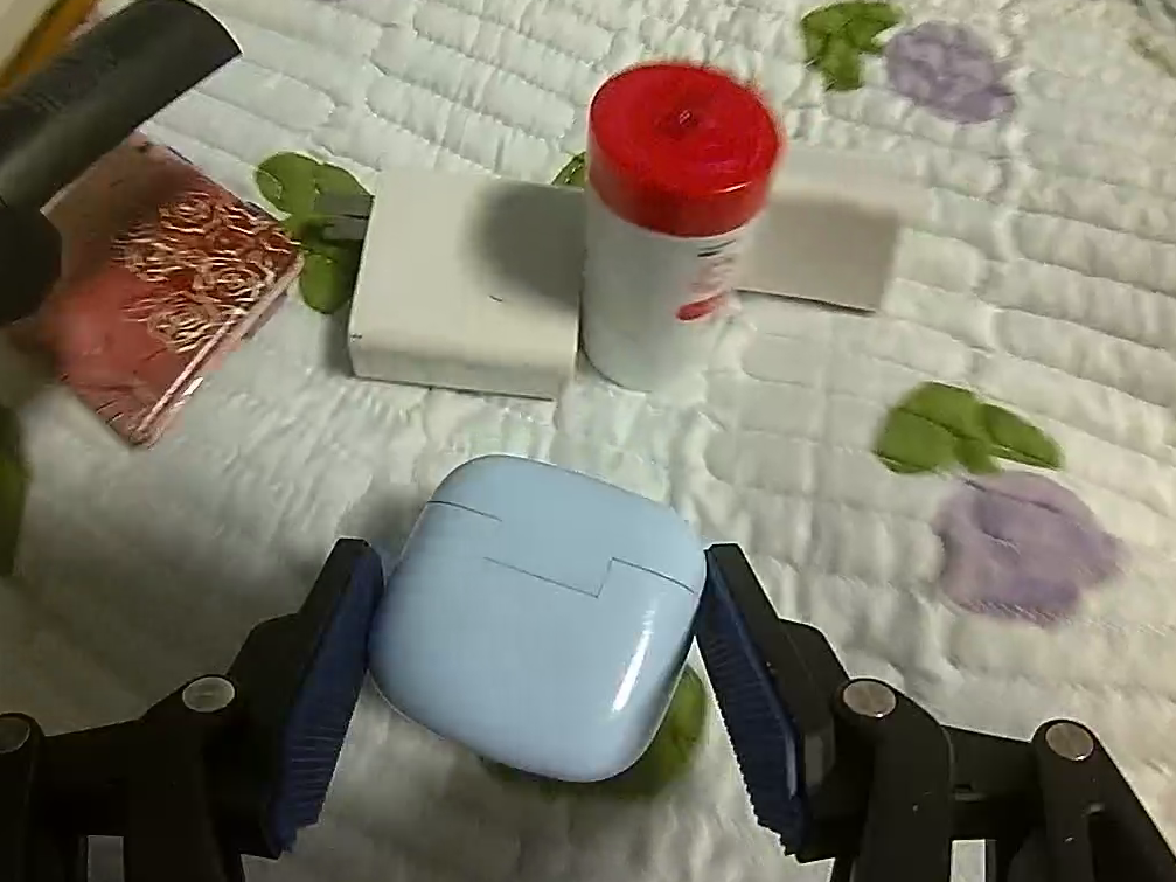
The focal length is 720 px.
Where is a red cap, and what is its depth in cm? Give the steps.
Pixel: (686, 146)
Opposite edges: (589, 134), (775, 165)
Apparent size = sqrt((775 - 589)**2 + (165 - 134)**2) = 189 px
Real size ~ 3.3 cm
Depth = focal length * real size / apparent size = 720 * 3.3 / 189 = 12.6 cm
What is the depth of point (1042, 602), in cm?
12.0
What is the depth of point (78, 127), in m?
0.102
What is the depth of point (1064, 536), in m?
0.128
